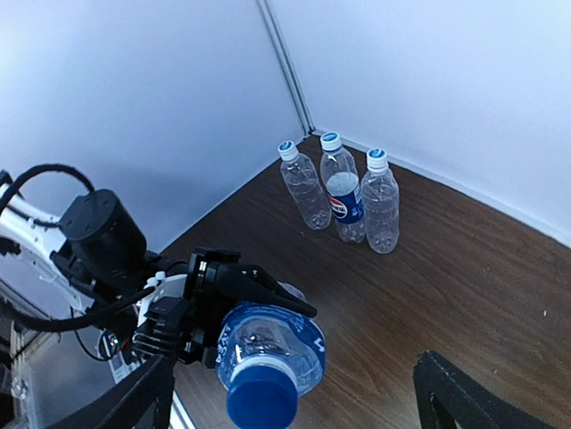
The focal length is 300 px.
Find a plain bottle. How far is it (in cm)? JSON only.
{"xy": [379, 187], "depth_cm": 44.6}
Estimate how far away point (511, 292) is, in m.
0.409
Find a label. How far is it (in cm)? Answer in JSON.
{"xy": [348, 207], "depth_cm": 51.9}
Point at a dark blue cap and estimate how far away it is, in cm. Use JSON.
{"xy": [262, 393], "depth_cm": 10.7}
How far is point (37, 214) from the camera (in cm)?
28.5
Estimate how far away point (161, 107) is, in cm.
66.6
